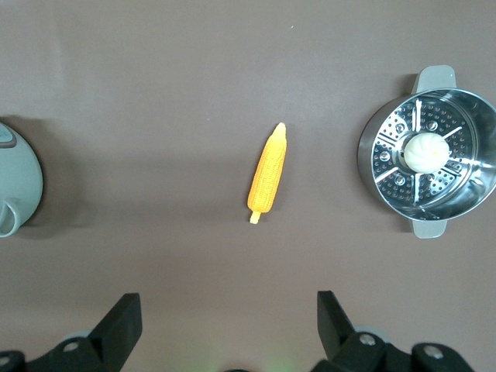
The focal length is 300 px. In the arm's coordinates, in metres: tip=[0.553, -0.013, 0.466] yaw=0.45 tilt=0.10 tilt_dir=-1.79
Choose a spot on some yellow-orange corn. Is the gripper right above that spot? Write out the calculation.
Yellow-orange corn: at (268, 177)
Spot straight below the gripper: (255, 174)
Gap right in the picture ≈ 0.026 m
Gap up in the picture ≈ -0.004 m
Picture right, in the arm's axes = (cos(yaw), sin(yaw)) = (cos(0.45), sin(0.45)) = (0.900, 0.435)
Picture up, in the arm's axes = (-sin(yaw), cos(yaw)) = (-0.435, 0.900)
Move = gap right × picture right + gap up × picture up = 0.026 × (0.900, 0.435) + (-0.004) × (-0.435, 0.900) = (0.025, 0.008) m
Goal = tip + move = (0.553, -0.013) + (0.025, 0.008) = (0.578, -0.005) m
Length of the move = √(0.025² + 0.008²) = 0.026 m
Lined up (within 0.02 m)? 0.026 ≥ 0.02, so no
